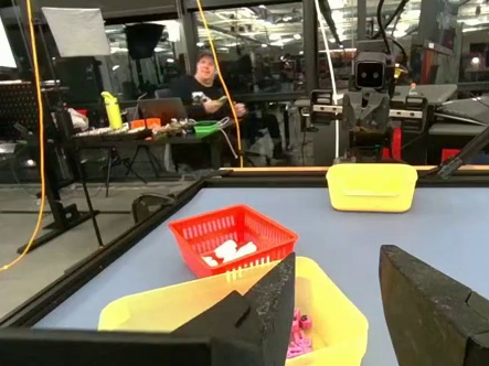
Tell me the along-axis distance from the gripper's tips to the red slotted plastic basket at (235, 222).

388 mm

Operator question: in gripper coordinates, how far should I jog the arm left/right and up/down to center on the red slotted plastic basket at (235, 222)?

101 mm to the left / 151 mm down

